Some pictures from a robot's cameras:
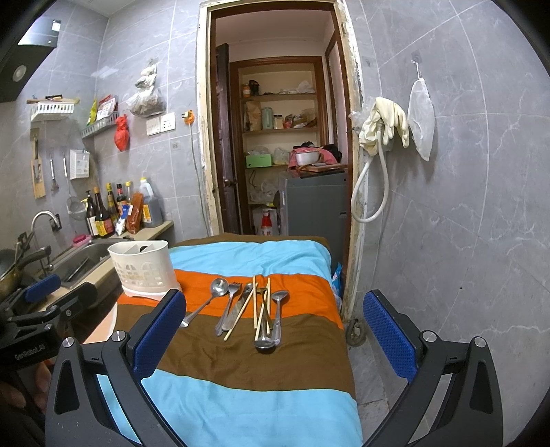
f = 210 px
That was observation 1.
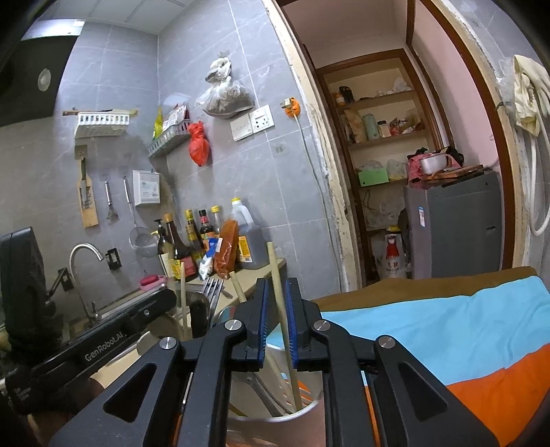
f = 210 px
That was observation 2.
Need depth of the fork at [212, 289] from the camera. 199 mm
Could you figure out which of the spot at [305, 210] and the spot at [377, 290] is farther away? the spot at [305, 210]
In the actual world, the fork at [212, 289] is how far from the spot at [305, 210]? 542 mm
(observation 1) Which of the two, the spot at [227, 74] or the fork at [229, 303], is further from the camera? the spot at [227, 74]
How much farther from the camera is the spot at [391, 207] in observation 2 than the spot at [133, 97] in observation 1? 947 mm
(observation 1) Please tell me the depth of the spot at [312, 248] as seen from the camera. 609 mm
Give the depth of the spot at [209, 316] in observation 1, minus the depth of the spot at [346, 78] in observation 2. -1219 mm
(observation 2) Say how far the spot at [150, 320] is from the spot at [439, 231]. 1090 mm
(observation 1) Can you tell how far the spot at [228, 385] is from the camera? 236 mm
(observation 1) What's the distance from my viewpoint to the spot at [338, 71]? 1364 mm
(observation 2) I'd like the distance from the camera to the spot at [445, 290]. 255 mm
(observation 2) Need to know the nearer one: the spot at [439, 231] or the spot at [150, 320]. the spot at [150, 320]
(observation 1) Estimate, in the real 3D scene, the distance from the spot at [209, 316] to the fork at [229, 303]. 56 mm
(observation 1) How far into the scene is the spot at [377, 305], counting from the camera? 91 mm
